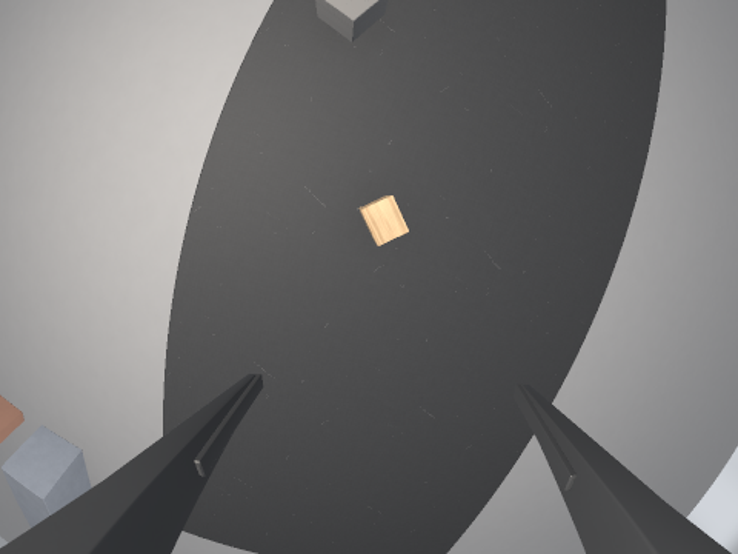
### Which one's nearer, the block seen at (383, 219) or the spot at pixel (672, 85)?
It looks like the block seen at (383, 219) is nearer.

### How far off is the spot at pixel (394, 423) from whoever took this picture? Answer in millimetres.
Estimated at 403mm.

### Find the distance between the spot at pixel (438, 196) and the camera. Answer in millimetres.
I'd estimate 342mm.

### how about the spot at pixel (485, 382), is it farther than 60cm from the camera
no

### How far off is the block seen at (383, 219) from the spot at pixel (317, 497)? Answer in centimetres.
Around 40.4cm, point to point.

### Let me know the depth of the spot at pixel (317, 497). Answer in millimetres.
About 427mm from the camera.

